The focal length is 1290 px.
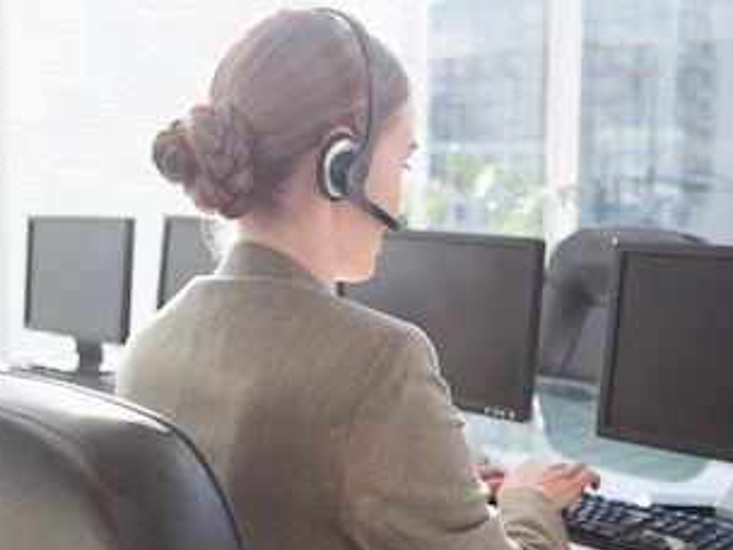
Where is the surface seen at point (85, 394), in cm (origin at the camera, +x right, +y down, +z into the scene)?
(-22, 9, 100)

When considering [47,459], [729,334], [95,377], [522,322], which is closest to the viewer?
[47,459]

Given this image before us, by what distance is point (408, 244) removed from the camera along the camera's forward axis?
281 cm

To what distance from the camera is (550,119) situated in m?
5.80

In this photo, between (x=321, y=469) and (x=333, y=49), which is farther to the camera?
(x=333, y=49)

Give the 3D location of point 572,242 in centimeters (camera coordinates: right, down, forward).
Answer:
(56, -9, 353)

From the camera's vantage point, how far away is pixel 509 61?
601cm

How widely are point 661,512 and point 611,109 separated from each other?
3.76 metres

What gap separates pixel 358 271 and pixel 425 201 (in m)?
4.09

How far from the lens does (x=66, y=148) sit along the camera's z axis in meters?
4.70

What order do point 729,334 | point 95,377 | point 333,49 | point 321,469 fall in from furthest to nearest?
point 95,377, point 729,334, point 333,49, point 321,469

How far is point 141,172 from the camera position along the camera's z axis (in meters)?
4.99

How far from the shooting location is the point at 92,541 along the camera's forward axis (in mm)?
909

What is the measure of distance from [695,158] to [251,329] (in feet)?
13.9

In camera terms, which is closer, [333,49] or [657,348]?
[333,49]

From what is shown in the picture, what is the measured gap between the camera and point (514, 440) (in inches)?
111

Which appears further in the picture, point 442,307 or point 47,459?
point 442,307

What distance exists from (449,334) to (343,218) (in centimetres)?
113

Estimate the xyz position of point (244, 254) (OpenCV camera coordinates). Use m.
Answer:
(-0.14, -0.02, 1.46)

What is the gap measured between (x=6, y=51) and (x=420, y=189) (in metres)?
2.04

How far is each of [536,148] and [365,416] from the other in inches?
189

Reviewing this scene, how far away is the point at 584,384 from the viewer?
138 inches

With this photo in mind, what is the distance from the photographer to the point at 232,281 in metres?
1.41
